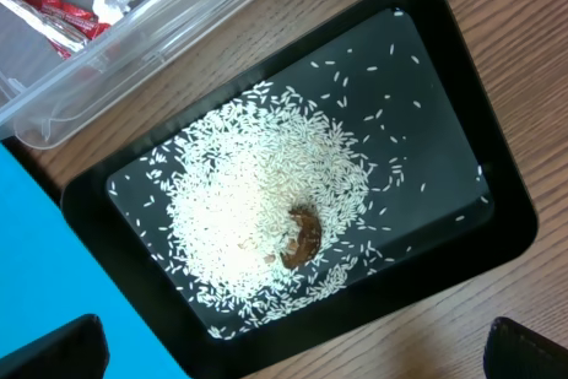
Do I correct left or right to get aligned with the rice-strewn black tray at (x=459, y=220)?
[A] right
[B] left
A

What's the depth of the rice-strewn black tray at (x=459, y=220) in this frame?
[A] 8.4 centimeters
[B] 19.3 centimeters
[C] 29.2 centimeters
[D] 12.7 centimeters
C

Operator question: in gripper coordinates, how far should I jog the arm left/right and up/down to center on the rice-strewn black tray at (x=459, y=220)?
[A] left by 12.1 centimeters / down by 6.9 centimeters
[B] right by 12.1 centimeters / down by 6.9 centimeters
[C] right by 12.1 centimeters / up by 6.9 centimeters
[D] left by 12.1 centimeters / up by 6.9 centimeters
B

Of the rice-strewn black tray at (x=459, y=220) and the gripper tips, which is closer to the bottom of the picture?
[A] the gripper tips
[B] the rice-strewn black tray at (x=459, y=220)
A

